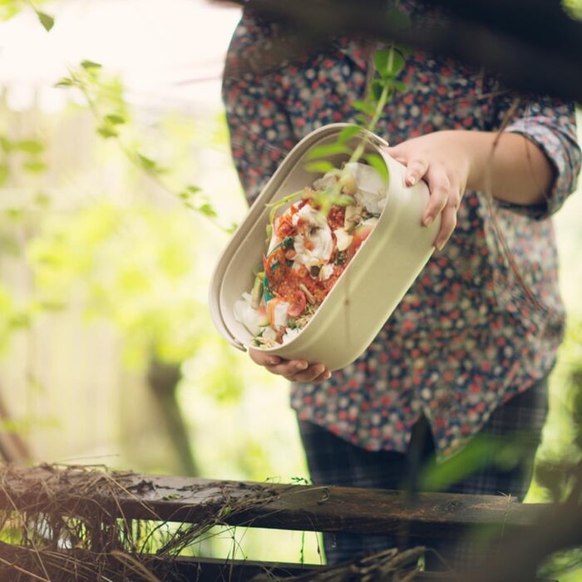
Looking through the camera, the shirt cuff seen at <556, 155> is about 157.9 centimeters away.
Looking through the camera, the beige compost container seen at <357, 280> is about 132.6 centimeters away.
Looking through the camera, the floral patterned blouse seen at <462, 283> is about 176.7 centimeters away.
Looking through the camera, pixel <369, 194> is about 135.6 centimeters away.
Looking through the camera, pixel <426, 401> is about 179.3 centimeters away.
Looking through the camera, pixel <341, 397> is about 183.0 centimeters away.
